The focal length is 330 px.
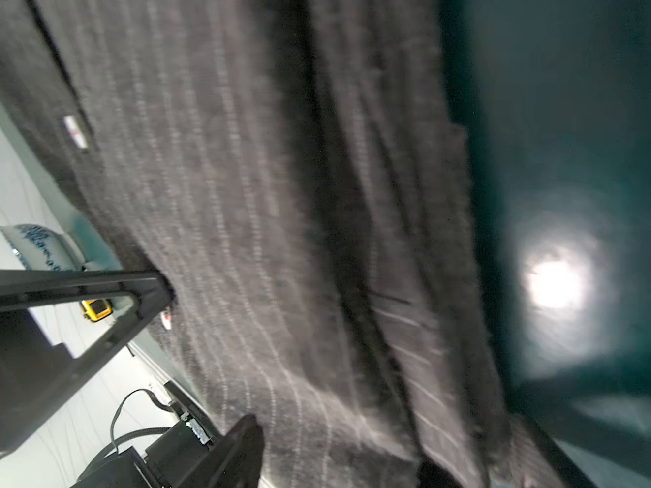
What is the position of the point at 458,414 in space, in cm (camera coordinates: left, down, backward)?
(-3.7, 4.4, -8.6)

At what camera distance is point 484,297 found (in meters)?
0.08

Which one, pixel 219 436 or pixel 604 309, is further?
pixel 219 436

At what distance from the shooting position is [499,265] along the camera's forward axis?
0.247ft

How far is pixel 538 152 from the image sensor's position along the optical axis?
60mm

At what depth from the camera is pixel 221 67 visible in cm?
6.9

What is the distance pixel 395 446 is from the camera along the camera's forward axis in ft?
0.37

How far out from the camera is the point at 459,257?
0.07m

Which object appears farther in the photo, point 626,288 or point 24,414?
point 24,414

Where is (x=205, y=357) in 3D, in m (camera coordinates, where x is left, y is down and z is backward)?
(0.066, 0.061, -0.204)

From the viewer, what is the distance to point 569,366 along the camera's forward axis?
0.238ft

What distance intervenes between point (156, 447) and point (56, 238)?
0.999 feet

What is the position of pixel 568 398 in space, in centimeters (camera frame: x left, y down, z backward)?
(-6.2, 3.7, -7.6)

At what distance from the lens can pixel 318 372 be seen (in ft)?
0.38

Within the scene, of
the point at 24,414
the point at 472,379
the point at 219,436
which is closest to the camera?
the point at 472,379

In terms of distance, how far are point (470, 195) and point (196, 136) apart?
0.222ft

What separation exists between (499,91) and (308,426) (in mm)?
142

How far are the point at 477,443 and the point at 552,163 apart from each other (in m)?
0.07

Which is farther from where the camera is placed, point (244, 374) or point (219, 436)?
point (219, 436)

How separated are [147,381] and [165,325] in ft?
1.89

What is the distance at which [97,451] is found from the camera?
716 millimetres

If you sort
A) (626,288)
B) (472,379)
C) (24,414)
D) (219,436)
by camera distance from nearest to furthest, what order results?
(626,288) → (472,379) → (24,414) → (219,436)

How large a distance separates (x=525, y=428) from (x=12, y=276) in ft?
0.68
